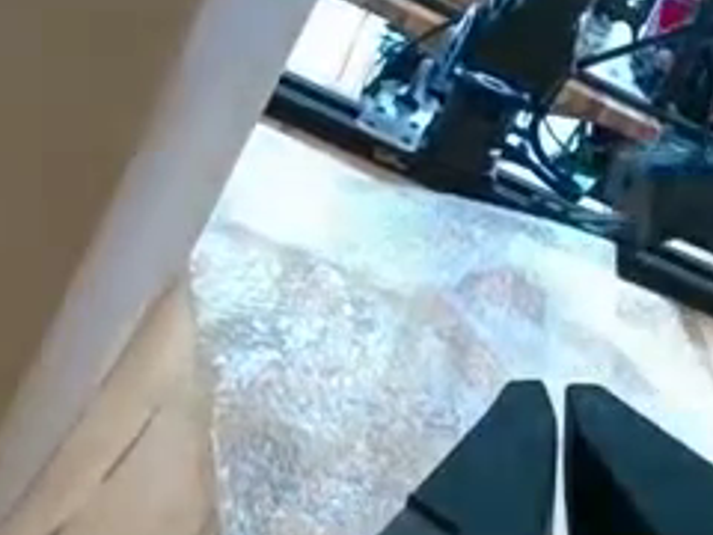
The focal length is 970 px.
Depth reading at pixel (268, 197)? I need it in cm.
From the lens, pixel (268, 197) is about 56.9 centimeters away.
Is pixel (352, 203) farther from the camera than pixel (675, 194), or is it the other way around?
Of pixel (352, 203) and pixel (675, 194), the one sitting further away is pixel (352, 203).
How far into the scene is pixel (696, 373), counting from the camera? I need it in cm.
The distance between the lens and pixel (696, 373) is 56.7 centimeters.
